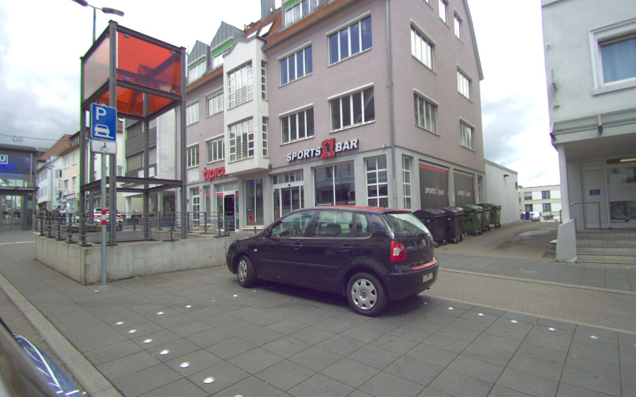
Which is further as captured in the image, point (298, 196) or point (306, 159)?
point (298, 196)

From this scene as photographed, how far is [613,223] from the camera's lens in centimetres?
1207

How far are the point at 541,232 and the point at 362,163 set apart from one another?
991cm

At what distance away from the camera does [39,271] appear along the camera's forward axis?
740cm

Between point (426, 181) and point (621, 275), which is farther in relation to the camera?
point (426, 181)

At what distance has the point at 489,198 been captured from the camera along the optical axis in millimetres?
22401

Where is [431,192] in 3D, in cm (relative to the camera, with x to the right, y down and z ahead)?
(522, -26, 1553)

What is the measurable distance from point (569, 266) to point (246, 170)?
14094mm

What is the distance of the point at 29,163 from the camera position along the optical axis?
20.6m

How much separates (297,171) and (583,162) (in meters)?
11.7

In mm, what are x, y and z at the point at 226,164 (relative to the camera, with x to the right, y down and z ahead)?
(-5262, -1907, 19105)

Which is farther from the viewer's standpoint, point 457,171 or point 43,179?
point 43,179

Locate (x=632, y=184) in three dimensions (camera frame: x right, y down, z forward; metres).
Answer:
(10.83, -0.47, 11.77)

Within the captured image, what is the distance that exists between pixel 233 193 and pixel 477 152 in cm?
1531

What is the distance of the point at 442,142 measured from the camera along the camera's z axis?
1664 centimetres

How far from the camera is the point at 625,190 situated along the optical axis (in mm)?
11901

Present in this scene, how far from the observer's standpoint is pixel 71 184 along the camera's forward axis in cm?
4265

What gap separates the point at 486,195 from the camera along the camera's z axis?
72.5 feet

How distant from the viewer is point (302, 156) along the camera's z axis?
16058mm

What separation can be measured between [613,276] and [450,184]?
32.6 feet

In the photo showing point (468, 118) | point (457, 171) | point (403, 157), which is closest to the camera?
point (403, 157)

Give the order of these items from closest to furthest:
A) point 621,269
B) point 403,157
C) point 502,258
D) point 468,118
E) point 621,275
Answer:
1. point 621,275
2. point 621,269
3. point 502,258
4. point 403,157
5. point 468,118

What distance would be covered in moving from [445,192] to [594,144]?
281 inches
